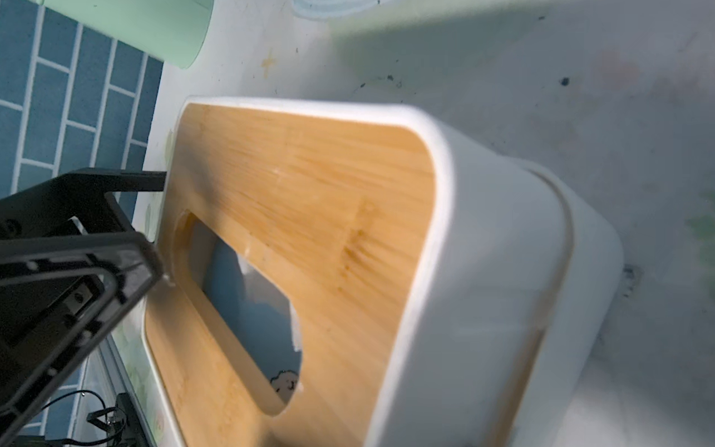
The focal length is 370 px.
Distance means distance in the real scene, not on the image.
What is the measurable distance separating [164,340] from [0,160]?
52.0 centimetres

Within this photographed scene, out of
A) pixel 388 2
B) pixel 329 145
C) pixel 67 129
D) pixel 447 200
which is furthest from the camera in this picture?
pixel 67 129

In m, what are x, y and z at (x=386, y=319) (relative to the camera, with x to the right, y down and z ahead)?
(0.005, 0.017, 0.070)

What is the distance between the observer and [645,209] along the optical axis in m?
0.129

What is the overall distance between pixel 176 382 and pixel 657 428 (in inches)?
6.82

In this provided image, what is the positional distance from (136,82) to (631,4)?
61.9cm

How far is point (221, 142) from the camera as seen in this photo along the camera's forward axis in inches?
5.82

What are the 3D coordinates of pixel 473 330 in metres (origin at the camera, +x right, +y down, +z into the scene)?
(0.023, 0.020, 0.075)

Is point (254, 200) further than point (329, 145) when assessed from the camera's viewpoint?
Yes

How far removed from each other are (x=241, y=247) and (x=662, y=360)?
0.452 ft

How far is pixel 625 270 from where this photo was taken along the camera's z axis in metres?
0.130

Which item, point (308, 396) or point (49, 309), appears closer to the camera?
point (308, 396)

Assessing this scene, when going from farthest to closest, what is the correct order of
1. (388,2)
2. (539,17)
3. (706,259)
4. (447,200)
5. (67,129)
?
1. (67,129)
2. (388,2)
3. (539,17)
4. (706,259)
5. (447,200)

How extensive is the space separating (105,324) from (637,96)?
7.51 inches

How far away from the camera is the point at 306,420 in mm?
83

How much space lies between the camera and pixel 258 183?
12.0 centimetres

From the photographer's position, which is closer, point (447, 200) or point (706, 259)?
point (447, 200)

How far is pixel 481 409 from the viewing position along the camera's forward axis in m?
0.084

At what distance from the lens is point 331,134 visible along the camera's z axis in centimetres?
9.4

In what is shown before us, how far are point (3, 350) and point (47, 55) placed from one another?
21.72 inches

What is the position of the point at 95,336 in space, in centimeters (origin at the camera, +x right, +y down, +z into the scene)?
(-8.3, 3.4, 11.3)

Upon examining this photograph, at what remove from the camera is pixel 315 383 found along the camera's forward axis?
84 millimetres

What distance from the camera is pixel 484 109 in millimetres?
175
